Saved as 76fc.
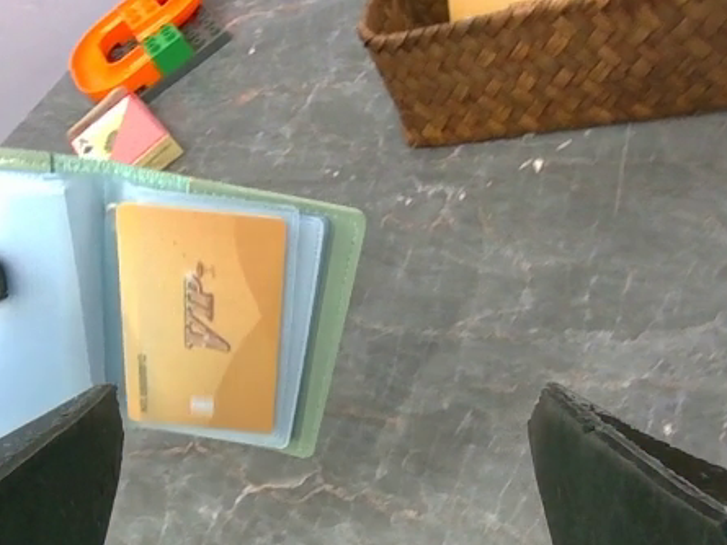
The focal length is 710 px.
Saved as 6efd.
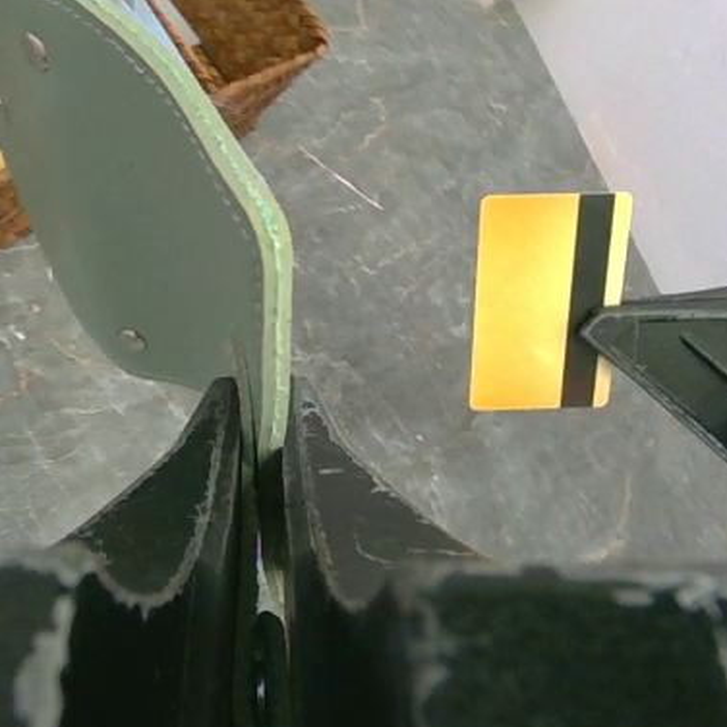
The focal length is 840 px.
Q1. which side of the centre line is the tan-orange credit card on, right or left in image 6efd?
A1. right

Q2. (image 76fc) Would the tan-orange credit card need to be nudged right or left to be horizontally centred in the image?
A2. right

